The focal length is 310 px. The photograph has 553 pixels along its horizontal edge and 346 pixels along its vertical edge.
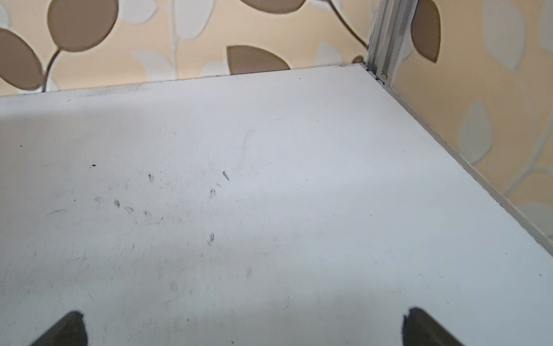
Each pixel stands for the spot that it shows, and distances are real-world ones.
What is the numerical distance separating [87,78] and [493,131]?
1.694ft

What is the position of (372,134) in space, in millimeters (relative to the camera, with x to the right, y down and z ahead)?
(101, -40, 353)

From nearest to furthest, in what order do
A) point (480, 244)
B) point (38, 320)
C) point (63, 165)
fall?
point (38, 320) → point (480, 244) → point (63, 165)

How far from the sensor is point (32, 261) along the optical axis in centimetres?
21.9

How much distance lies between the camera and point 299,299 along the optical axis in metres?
0.217

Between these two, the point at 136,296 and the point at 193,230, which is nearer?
the point at 136,296

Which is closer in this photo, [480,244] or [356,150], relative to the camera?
[480,244]

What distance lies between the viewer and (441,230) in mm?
269

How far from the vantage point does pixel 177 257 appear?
231 millimetres

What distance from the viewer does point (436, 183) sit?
0.306m

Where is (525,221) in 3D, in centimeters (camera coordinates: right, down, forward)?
(24.3, 4.3, 34.7)

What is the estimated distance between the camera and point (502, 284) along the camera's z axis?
23.8 centimetres

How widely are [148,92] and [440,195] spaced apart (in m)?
0.349

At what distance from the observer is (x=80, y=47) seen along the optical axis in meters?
0.393

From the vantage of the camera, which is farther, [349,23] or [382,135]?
[349,23]

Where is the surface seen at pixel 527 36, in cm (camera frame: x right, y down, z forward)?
(23.2, -12.0, 31.7)

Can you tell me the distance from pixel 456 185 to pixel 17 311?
357mm

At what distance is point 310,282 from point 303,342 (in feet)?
0.125

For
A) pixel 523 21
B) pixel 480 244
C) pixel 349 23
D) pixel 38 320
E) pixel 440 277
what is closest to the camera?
pixel 38 320

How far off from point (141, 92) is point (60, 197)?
17.9 cm

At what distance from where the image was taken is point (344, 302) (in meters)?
0.219

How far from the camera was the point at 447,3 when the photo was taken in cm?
39.6

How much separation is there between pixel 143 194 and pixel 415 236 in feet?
0.746
